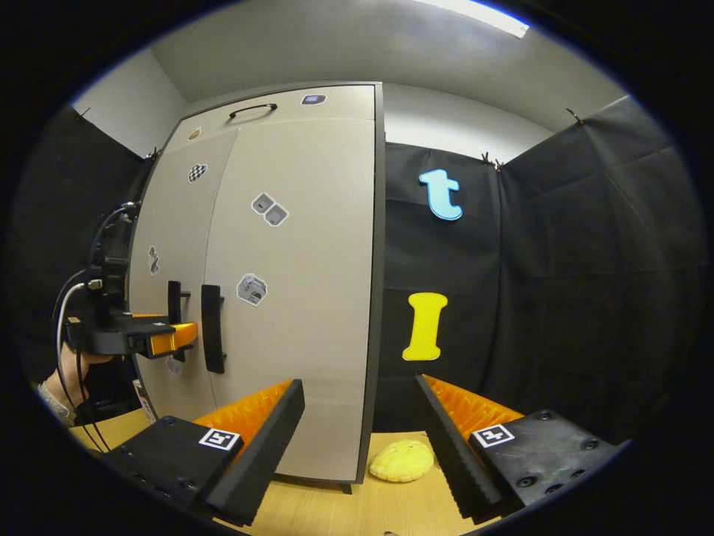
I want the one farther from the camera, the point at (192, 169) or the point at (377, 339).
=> the point at (192, 169)
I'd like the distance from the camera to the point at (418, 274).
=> about 870 mm
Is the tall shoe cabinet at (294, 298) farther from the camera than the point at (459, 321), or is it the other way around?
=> the point at (459, 321)
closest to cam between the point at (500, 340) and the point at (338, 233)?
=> the point at (338, 233)
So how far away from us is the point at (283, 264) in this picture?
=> about 313 mm
